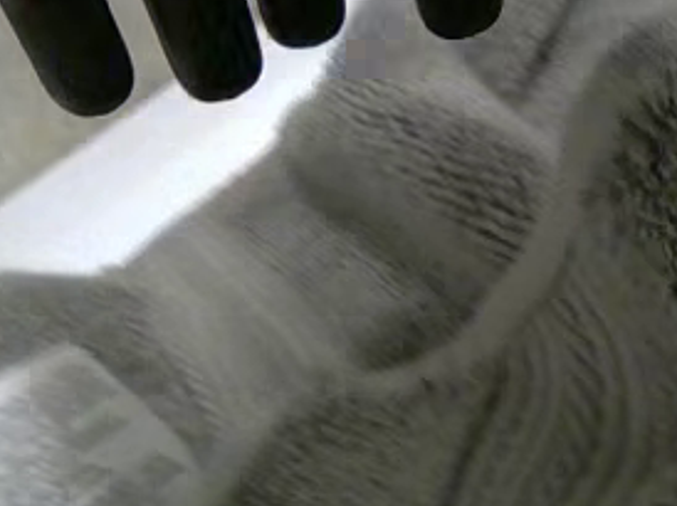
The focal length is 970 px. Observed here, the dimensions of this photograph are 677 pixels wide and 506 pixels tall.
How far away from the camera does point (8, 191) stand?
0.570 m

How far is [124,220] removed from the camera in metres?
0.453

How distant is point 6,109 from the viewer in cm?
56.6

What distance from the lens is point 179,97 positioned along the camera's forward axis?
56.4 cm

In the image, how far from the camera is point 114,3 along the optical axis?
0.591 meters

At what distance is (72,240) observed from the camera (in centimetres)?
46.2

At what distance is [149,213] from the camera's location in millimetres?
448
